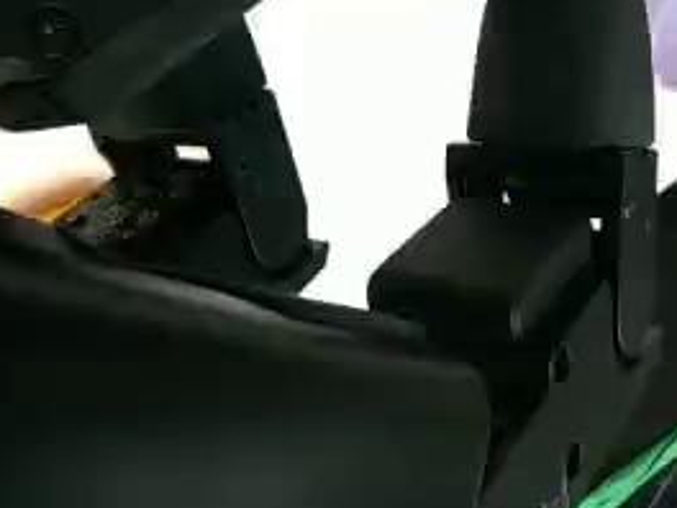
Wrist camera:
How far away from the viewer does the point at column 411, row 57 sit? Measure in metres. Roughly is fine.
Approximately 0.28 m
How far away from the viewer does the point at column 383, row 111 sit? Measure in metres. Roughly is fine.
Approximately 0.30 m
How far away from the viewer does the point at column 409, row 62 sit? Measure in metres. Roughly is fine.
Approximately 0.28 m
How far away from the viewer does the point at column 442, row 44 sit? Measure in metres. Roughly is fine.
Approximately 0.29 m
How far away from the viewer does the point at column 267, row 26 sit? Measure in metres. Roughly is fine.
Approximately 0.24 m
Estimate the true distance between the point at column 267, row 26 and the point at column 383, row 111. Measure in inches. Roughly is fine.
Approximately 3 in
